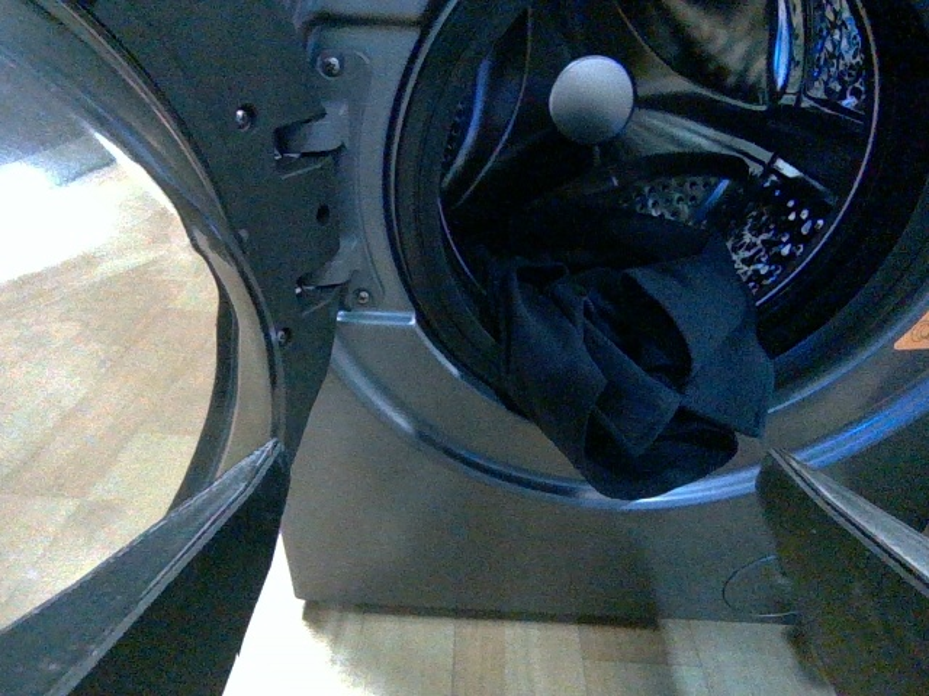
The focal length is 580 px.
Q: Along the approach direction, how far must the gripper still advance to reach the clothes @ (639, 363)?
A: About 277 millimetres.
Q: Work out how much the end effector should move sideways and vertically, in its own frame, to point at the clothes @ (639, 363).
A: 115 millimetres to the right, 144 millimetres down.
